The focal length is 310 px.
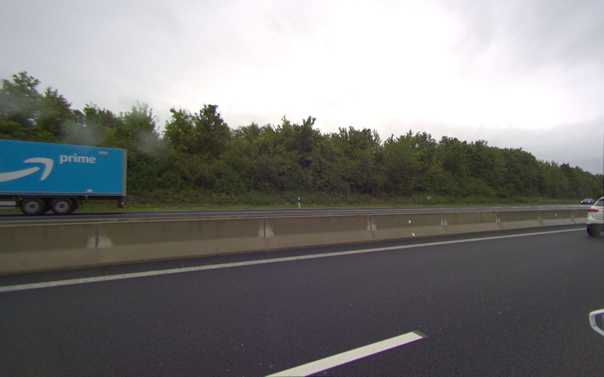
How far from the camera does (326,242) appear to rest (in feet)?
27.8

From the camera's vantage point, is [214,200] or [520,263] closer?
[520,263]

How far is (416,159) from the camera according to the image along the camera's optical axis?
53303 mm

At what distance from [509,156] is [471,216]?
237 ft

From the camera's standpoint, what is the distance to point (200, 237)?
7.02m

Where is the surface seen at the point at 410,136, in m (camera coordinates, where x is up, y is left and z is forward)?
(8.85, -17.90, 52.28)

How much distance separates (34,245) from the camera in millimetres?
5521

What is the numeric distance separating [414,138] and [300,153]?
25.1 m

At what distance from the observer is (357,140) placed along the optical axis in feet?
154

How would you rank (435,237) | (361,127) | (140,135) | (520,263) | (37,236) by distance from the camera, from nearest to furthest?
(37,236) < (520,263) < (435,237) < (140,135) < (361,127)

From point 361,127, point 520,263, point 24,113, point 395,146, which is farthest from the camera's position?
point 361,127

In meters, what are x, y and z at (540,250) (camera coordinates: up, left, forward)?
(-1.51, -6.20, 8.13)

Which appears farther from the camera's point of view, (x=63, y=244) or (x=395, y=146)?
(x=395, y=146)

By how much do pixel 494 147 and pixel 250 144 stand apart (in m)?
56.4

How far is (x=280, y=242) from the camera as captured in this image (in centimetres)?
786

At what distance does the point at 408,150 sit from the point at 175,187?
3467 centimetres

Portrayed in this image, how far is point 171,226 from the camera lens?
22.0 feet

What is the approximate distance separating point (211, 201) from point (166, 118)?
10.5 m

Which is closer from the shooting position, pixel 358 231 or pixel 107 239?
pixel 107 239

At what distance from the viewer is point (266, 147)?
3829 centimetres

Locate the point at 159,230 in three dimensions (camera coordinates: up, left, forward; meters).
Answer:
(-0.82, 3.06, 6.57)

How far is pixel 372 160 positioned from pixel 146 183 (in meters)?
33.5

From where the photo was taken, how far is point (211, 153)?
3381cm
